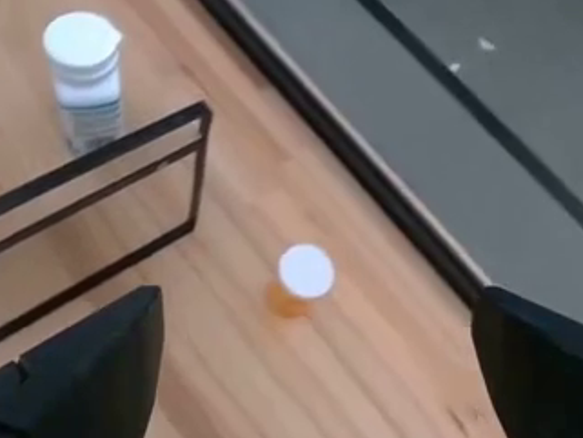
To start with the leftmost of the two items in the image, which should the arm pick up, the white bottle near (82, 39) or the round white cap near (304, 264)?
(1) the round white cap
(2) the white bottle
(2) the white bottle

A rope from the camera is just long enough to reach the round white cap near (304, 264). Would it reach the white bottle near (82, 39) too?
(1) no
(2) yes
(2) yes

If the white bottle near (82, 39) were put where the round white cap near (304, 264) is and the round white cap near (304, 264) where the white bottle near (82, 39) is, would the round white cap near (304, 264) be moving away from the camera?
(1) yes
(2) no
(2) no

Does a tool sliding straight from the white bottle near (82, 39) to the round white cap near (304, 264) move toward the image's left edge?
(1) yes
(2) no
(2) no

